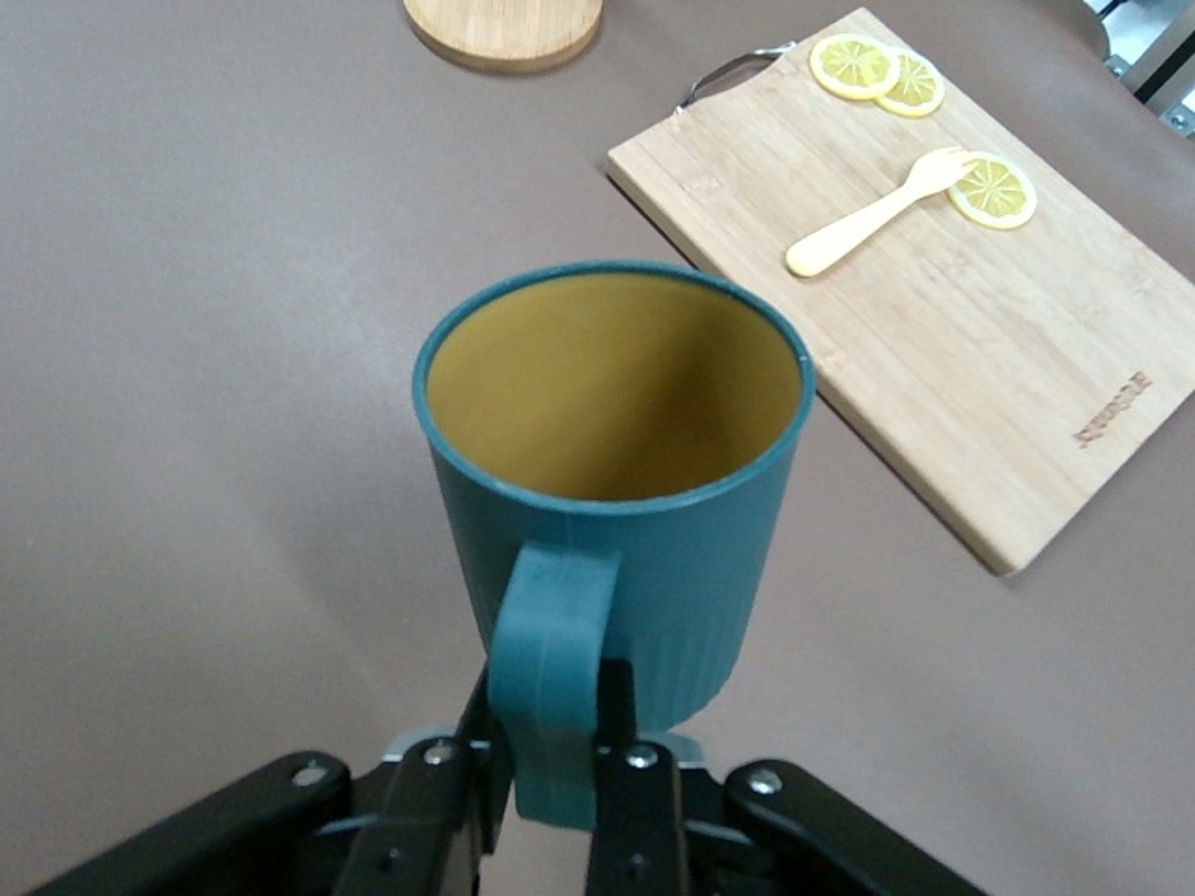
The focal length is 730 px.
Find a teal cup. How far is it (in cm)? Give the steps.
Position in the image: (611, 409)
Opposite edges: (582, 263), (696, 712)
Span in pixels = √((696 − 582)² + (712 − 263)²) = 463 px
Physical span ≈ 10.4 cm
Distance from the camera = focal length × physical span ÷ span in pixels = 730 × 10.4 ÷ 463 = 16.4 cm
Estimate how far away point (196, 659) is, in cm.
32.2
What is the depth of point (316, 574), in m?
0.342
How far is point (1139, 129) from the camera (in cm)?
49.4
